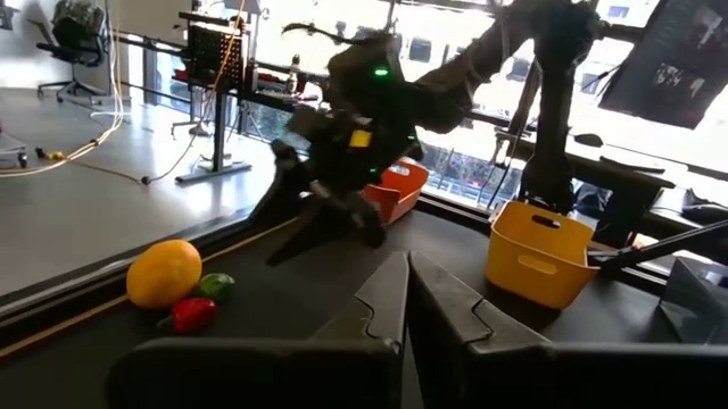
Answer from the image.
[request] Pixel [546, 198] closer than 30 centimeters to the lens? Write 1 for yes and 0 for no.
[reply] 0
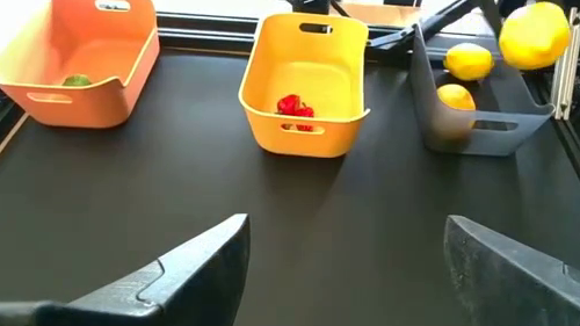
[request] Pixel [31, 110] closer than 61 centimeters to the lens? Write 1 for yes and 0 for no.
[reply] 1
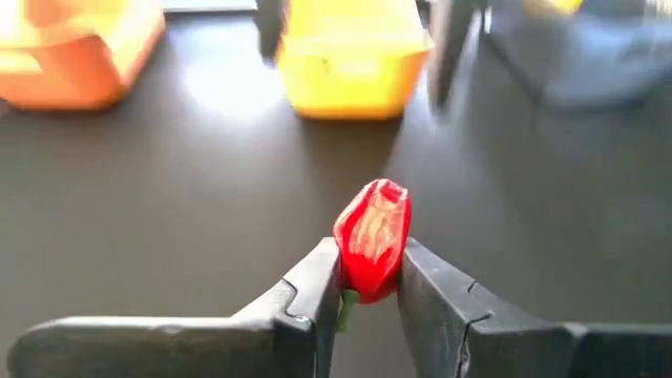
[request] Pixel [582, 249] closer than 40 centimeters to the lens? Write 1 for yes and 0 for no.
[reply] 1
